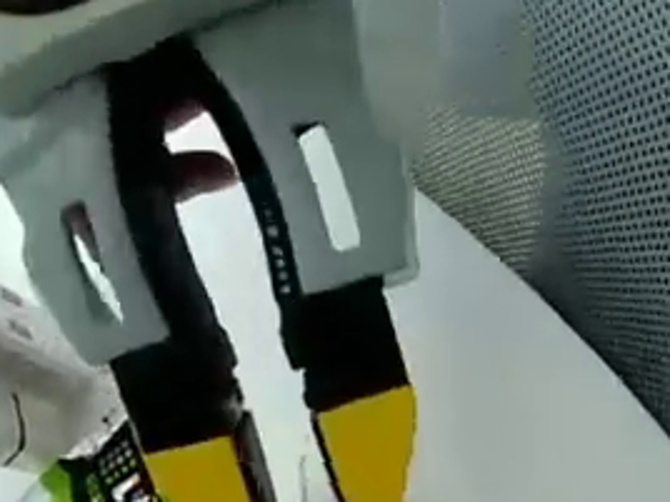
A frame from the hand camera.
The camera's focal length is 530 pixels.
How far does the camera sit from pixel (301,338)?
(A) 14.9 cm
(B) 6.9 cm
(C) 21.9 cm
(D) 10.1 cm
D
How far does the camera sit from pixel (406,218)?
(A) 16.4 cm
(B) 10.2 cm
B
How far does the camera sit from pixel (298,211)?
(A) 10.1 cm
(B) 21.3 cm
A
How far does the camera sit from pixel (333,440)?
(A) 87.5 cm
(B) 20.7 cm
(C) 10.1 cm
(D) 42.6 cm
C
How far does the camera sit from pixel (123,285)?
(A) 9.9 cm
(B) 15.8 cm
A
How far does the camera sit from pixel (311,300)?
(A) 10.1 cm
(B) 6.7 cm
A
